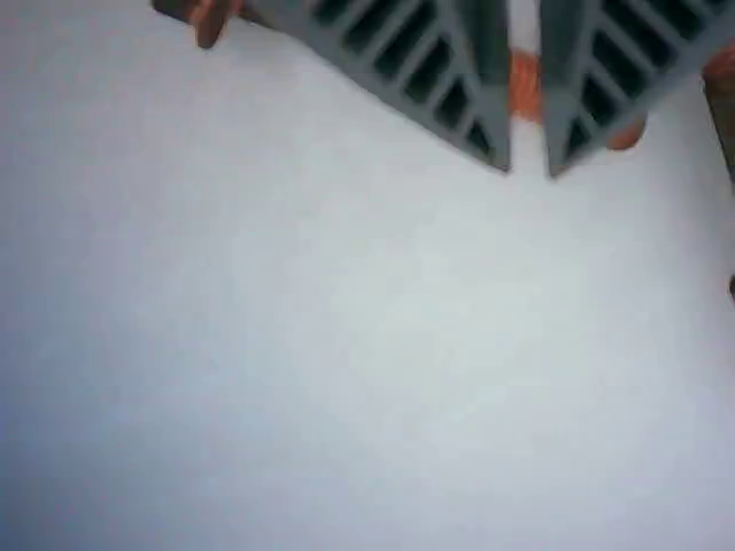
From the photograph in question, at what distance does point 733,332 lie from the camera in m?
0.163

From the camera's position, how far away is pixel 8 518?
192 mm

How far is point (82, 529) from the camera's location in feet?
0.600

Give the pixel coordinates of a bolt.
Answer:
(524,92)

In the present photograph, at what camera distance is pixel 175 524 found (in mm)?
176

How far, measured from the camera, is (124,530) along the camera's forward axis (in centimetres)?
17.9

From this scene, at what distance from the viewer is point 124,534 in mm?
178

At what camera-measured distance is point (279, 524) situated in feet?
0.549

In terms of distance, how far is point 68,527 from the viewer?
0.184m
